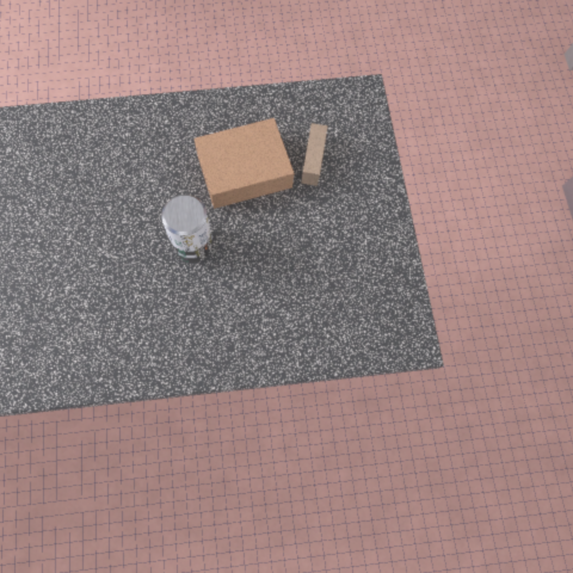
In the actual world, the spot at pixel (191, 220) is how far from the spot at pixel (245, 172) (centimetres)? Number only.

15.8

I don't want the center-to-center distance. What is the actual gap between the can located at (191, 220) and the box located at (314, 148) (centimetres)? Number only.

18.4

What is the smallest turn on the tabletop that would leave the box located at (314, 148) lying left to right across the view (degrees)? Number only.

81

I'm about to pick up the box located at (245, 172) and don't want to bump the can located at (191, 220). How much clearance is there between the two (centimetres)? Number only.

4.1

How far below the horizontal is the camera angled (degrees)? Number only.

72

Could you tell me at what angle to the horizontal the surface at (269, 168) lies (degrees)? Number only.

0

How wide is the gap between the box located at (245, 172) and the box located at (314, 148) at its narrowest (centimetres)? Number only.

1.8

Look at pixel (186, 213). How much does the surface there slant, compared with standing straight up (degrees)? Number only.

90

